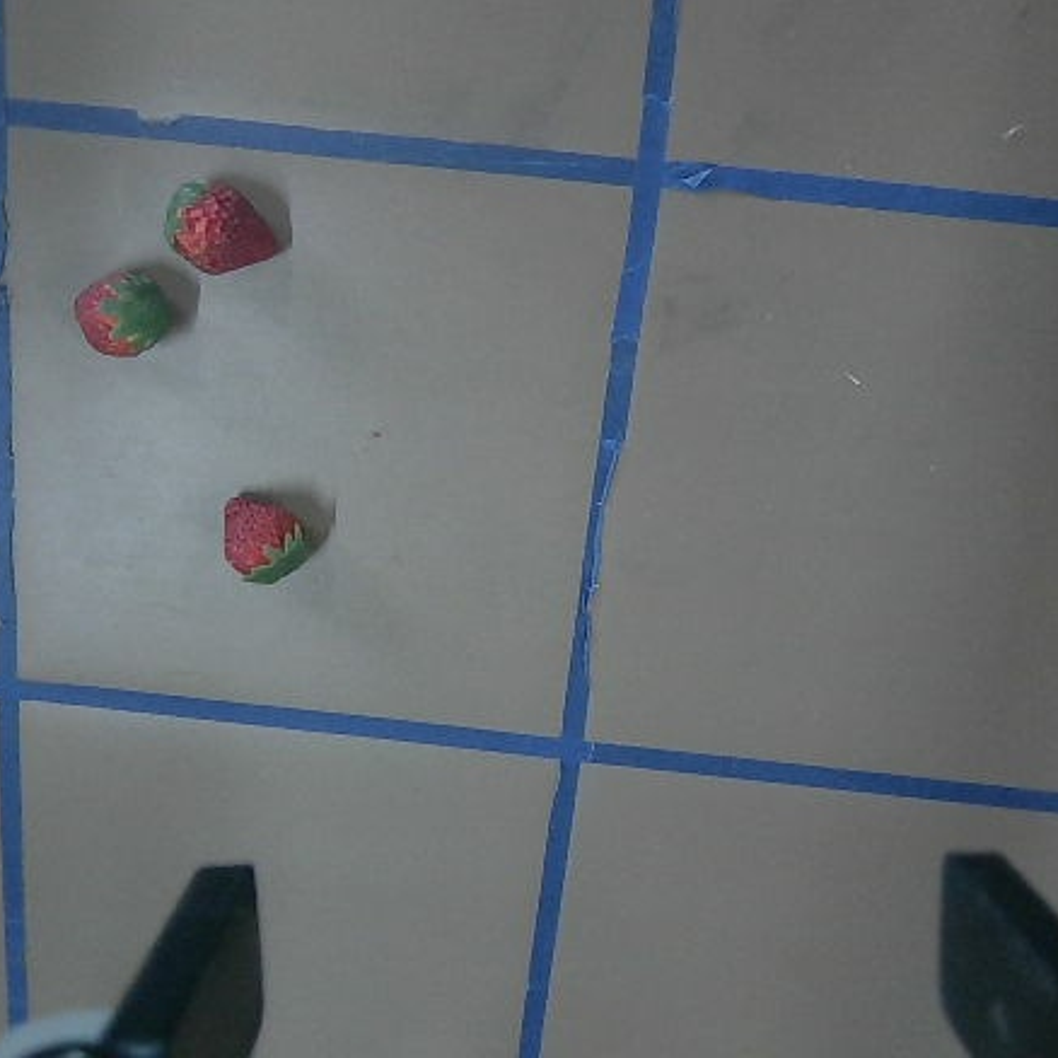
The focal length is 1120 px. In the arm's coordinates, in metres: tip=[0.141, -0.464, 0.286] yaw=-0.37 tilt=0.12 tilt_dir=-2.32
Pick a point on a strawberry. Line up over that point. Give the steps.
Strawberry: at (218, 230)
Going straight down, the gripper lands at: (577, 472)
Error right in the picture ≈ -0.125 m
Error up in the picture ≈ 0.096 m
Picture right, in the arm's axes = (cos(yaw), sin(yaw)) = (cos(-0.37), sin(-0.37)) = (0.932, -0.362)
Picture up, in the arm's axes = (-sin(yaw), cos(yaw)) = (0.362, 0.932)
Move = error right · picture right + error up · picture up = -0.125 · (0.932, -0.362) + 0.096 · (0.362, 0.932) = (-0.082, 0.135) m
Goal = tip + move = (0.141, -0.464) + (-0.082, 0.135) = (0.059, -0.329) m
Length of the move = √((-0.082)² + 0.135²) = 0.158 m
Lined up before the move (within 0.02 m)? 0.158 ≥ 0.02, so no
